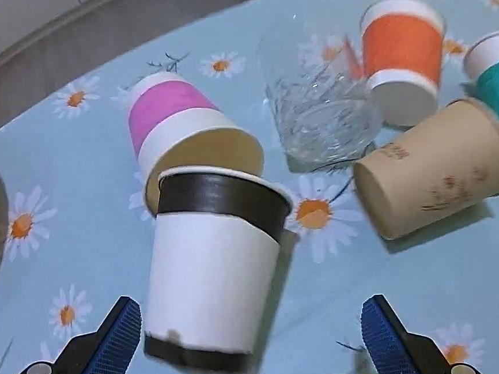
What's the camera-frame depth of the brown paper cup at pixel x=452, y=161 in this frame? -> The brown paper cup at pixel x=452, y=161 sits about 17.3 centimetres away.
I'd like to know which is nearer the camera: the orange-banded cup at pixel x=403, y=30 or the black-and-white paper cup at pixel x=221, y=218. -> Going with the black-and-white paper cup.
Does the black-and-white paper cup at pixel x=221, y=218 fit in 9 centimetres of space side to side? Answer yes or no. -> yes
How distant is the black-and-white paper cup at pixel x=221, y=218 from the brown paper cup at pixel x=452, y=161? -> ~12.8 centimetres
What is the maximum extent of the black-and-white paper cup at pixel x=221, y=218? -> Estimated 9.2 centimetres.
